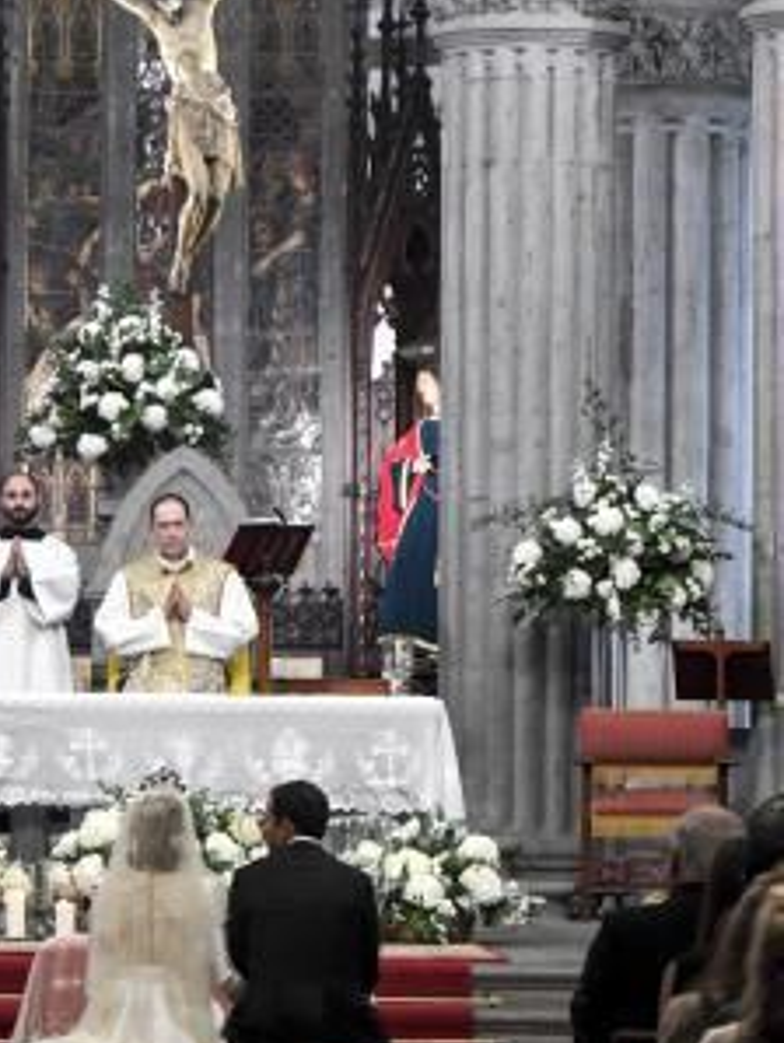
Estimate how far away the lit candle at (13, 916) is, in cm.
2092.2
